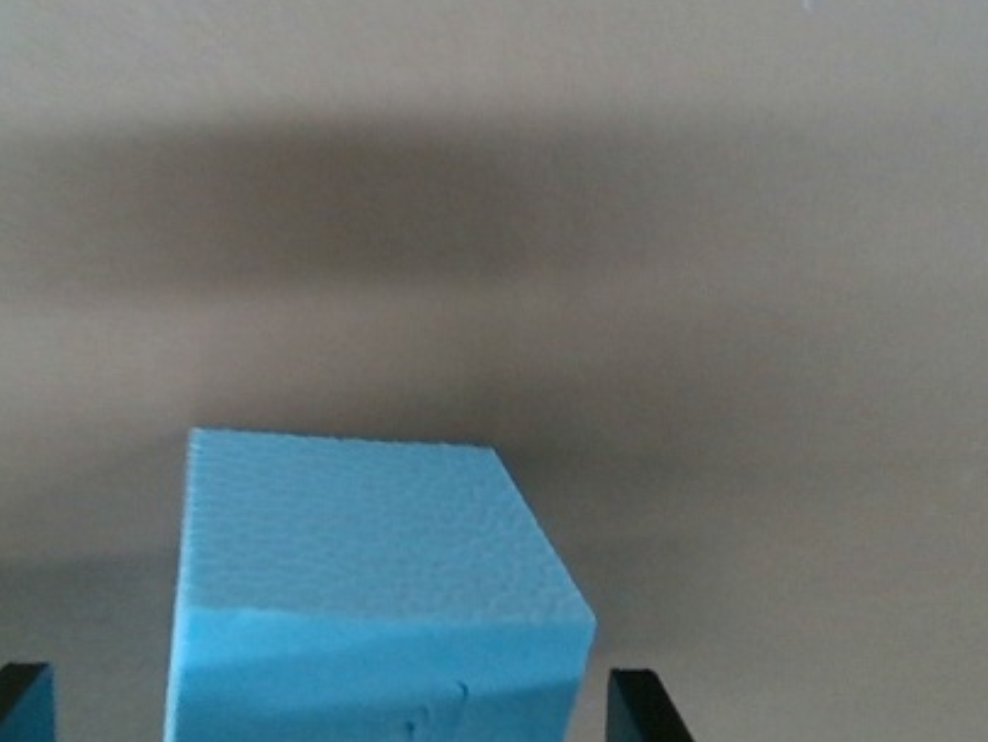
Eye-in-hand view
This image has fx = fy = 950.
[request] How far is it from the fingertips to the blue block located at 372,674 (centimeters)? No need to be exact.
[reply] 4 centimeters.
